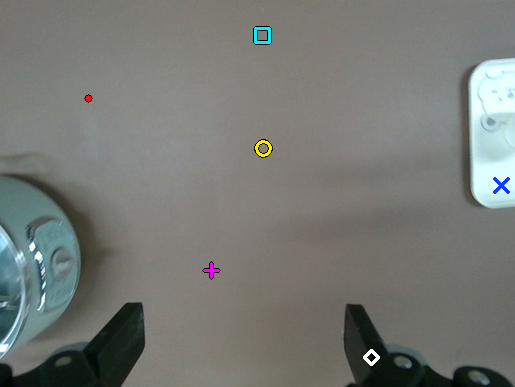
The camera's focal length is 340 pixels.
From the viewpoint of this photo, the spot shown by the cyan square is 0.503 m away.
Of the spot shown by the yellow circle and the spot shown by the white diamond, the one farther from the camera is the spot shown by the yellow circle.
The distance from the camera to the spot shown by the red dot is 0.509 m.
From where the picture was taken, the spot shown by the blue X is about 0.523 m away.
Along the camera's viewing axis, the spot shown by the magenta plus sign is 0.536 m out.
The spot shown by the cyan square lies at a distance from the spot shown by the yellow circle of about 0.166 m.
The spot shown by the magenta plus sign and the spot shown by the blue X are 0.474 m apart.
